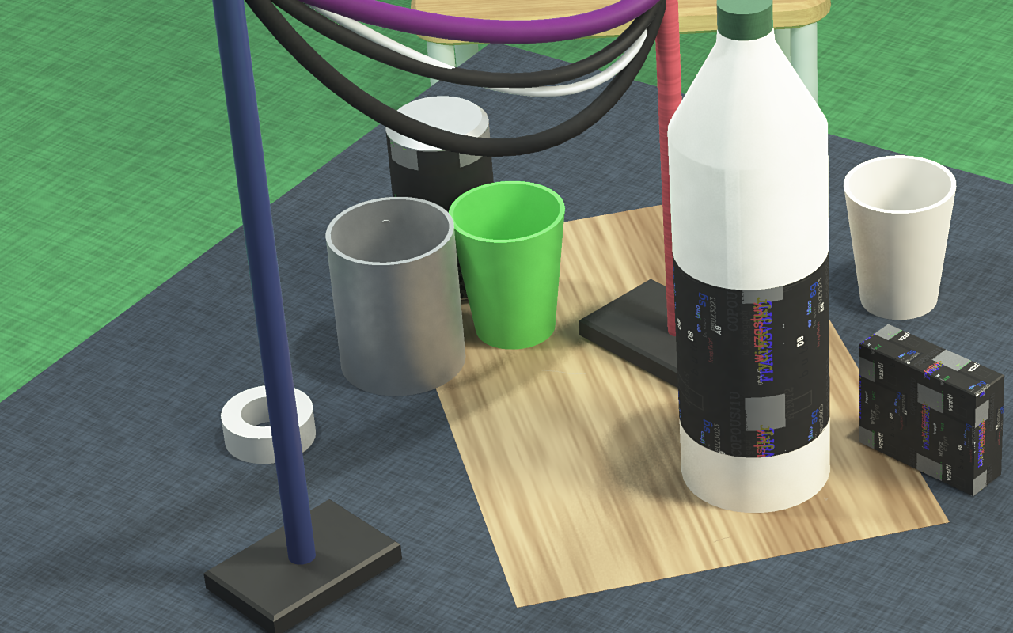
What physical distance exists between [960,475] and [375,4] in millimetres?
449

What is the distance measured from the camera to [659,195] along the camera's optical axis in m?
2.00

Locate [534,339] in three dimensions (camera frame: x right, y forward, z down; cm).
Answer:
(1.8, 185.5, 1.4)

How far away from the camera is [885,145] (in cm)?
366.4

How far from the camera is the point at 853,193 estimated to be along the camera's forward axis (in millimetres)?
1847

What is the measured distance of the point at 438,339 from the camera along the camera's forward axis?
1.81m

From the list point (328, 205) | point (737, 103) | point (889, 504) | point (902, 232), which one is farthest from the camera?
point (328, 205)

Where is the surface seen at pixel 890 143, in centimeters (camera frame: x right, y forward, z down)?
(48.2, 366.8, -21.7)

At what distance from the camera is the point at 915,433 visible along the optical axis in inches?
67.31

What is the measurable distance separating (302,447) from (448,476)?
95 mm

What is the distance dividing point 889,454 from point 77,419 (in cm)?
50.4

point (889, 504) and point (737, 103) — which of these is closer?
point (737, 103)

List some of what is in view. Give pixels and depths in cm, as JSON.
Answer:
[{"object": "cup", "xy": [899, 233], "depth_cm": 181.1}]

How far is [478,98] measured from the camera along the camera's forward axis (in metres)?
2.13

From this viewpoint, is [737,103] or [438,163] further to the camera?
[438,163]

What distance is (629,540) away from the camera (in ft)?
5.53

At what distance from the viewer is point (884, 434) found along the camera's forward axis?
1730 millimetres

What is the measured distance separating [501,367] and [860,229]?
0.24 meters
